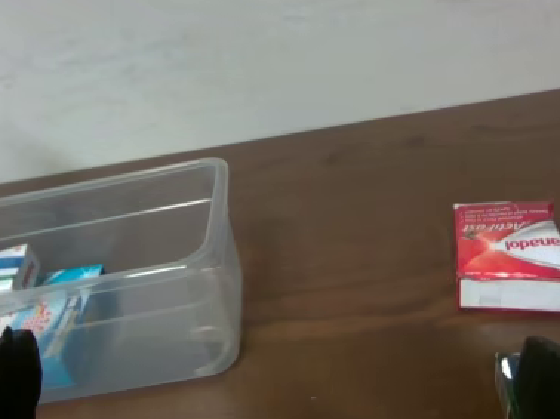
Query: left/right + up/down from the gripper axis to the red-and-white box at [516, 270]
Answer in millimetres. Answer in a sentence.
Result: In gripper coordinates, pointing the fingers straight at the red-and-white box at [516, 270] calls for a shift of 146 mm to the right and 92 mm down.
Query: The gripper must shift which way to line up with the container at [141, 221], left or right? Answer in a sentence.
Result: To bring the tool in line with the container at [141, 221], nudge it left.
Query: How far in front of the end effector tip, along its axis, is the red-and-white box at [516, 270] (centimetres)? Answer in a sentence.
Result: The along-axis distance from the fingertips to the red-and-white box at [516, 270] works out to 18 cm.
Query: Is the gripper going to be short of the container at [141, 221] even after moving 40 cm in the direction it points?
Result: No.
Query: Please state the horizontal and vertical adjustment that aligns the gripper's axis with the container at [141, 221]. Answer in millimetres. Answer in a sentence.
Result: To line the gripper up with the container at [141, 221] in its own frame, it should move 107 mm to the left and 102 mm down.
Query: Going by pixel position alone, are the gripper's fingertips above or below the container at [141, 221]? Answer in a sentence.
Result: The gripper's fingertips appear below the container at [141, 221] in the camera image.
